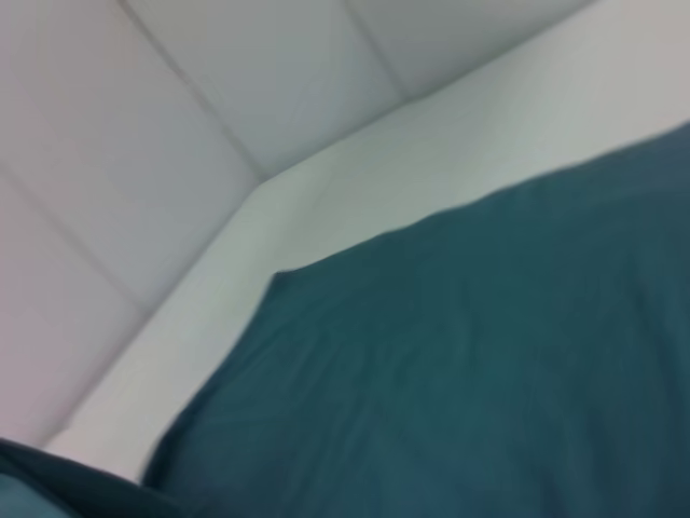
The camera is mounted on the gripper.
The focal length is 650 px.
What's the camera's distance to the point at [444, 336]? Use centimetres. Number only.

50.6

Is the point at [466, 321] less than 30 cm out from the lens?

No.

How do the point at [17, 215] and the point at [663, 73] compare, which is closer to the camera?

point at [663, 73]

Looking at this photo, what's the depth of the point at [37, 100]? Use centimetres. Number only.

101.9

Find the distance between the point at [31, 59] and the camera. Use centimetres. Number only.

102.3

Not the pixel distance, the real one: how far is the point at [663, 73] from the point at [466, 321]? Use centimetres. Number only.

30.9

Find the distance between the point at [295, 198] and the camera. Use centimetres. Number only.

107.8

